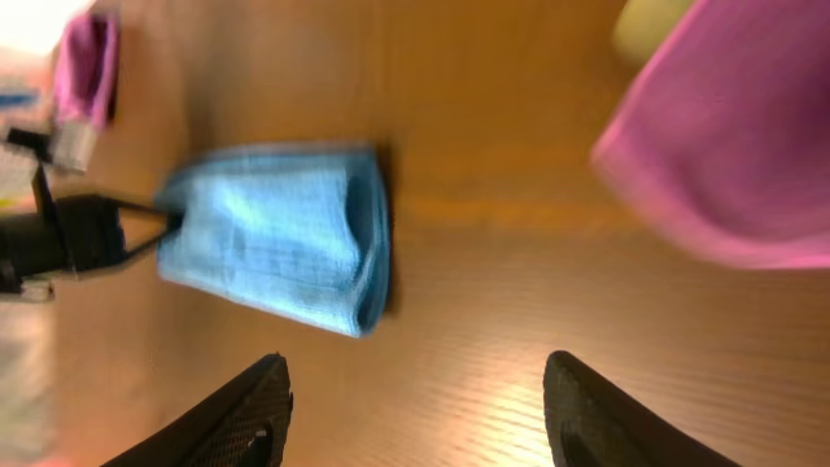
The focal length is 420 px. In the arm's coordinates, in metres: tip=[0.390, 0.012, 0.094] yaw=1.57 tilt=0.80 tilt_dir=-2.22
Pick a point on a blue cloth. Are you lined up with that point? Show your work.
Blue cloth: pixel (280, 234)
Going straight down, the gripper lands at: (570, 318)
Offset right in the picture ~ -0.197 m
Offset up in the picture ~ 0.036 m
Picture right, in the arm's axes = (cos(yaw), sin(yaw)) = (cos(1.57), sin(1.57)) = (0.001, 1.000)
Picture up, in the arm's axes = (-sin(yaw), cos(yaw)) = (-1.000, 0.001)
Move = offset right * picture right + offset up * picture up = -0.197 * (0.001, 1.000) + 0.036 * (-1.000, 0.001) = (-0.036, -0.197) m
New position = tip + move = (0.390, 0.012) + (-0.036, -0.197) = (0.354, -0.185) m
Distance to move = sqrt((-0.036)**2 + (-0.197)**2) = 0.200 m
Lined up (within 0.02 m)? 0.200 >= 0.02, so no
